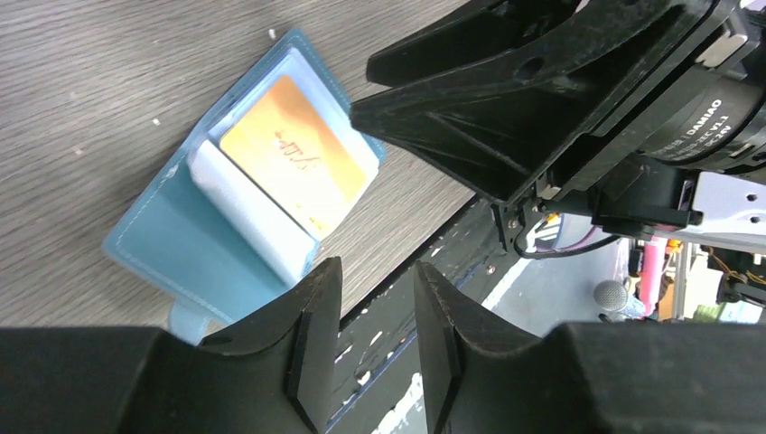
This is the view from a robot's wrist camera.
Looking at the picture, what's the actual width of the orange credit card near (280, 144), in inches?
2.1 in

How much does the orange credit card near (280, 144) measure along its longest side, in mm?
87 mm

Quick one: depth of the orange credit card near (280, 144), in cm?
21.7 cm

